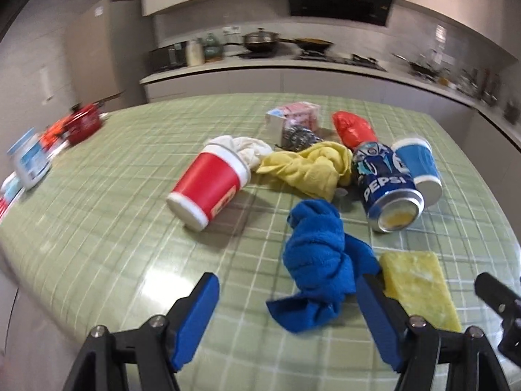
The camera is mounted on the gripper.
Does the blue soda can seen at (392, 201) have to move left or right to be centred horizontally in the picture? left
What 3D move in camera directions (left/right, up/down, forward/back) takes the yellow rag seen at (314, 170) to the position of the blue soda can seen at (392, 201)? Report lengths in mm. right 66, down 37 and back 49
